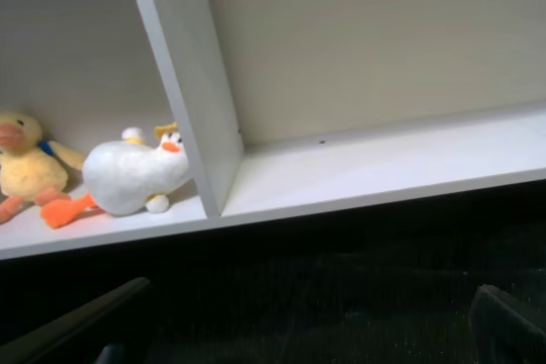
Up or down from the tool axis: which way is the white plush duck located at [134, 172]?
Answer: Down.
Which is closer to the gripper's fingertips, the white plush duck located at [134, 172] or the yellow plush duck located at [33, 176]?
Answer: The white plush duck.
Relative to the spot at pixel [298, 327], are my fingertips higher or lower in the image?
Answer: Higher.
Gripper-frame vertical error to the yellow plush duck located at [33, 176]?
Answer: Down: 10.4 cm.
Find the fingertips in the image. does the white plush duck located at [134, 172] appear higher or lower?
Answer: Higher.
